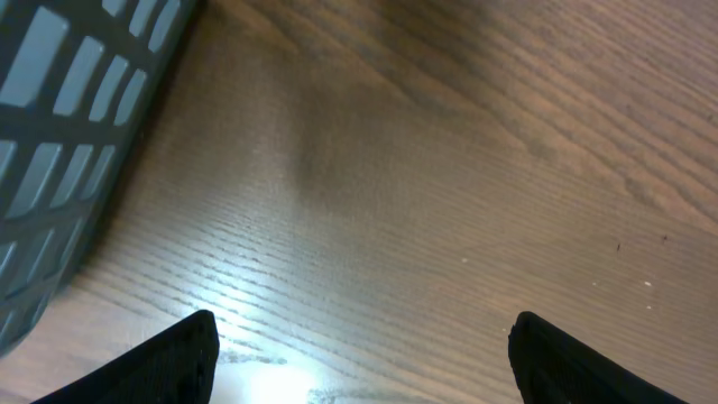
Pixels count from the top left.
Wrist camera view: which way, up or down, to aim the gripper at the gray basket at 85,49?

Up

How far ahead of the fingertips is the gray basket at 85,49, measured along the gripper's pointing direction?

5.2 centimetres

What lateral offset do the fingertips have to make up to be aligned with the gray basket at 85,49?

Left 8.6 centimetres

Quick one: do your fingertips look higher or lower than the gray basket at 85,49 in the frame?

Lower

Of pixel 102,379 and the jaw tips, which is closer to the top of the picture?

The jaw tips

